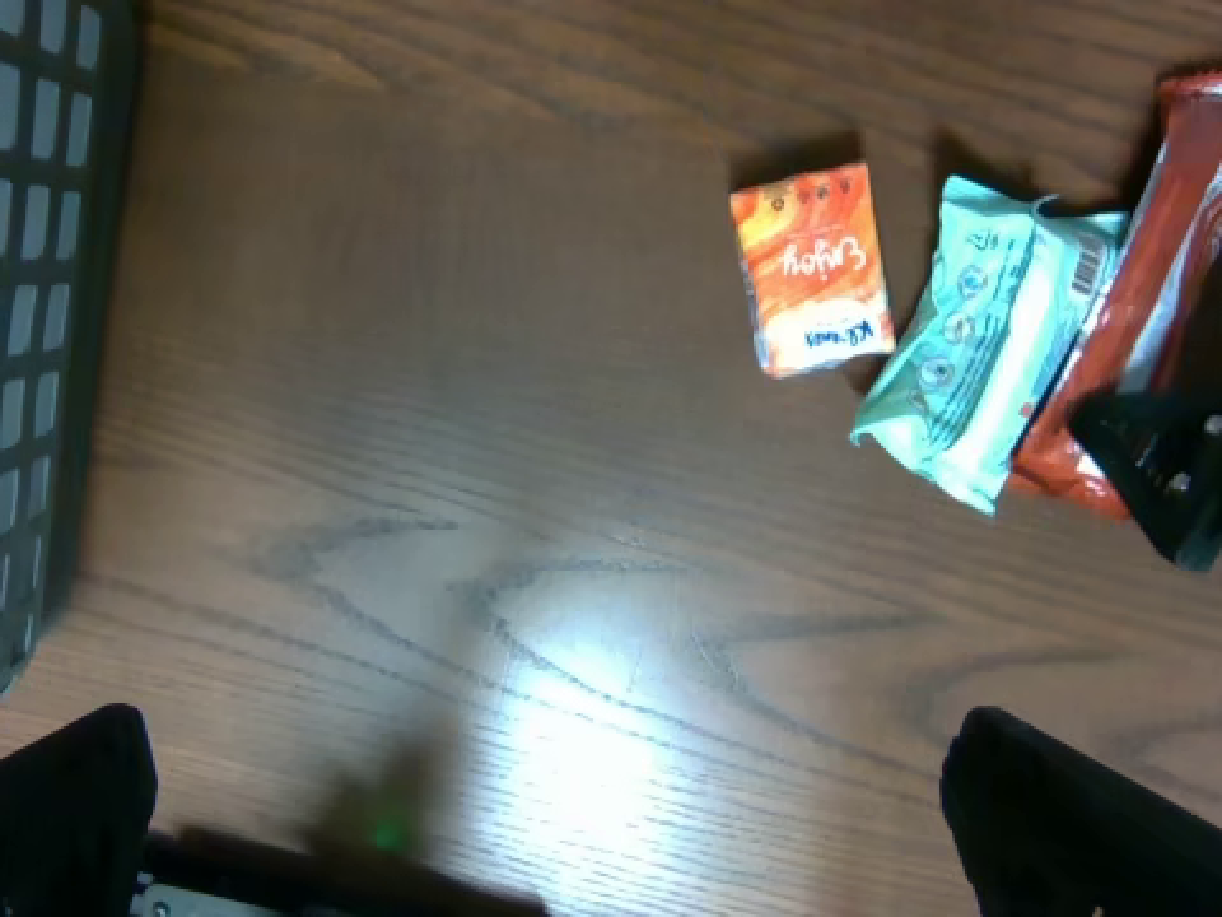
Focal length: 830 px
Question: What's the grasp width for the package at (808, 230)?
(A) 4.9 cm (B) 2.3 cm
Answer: A

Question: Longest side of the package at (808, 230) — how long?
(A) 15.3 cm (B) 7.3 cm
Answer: B

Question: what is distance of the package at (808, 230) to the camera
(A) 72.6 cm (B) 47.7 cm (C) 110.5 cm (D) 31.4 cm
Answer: D

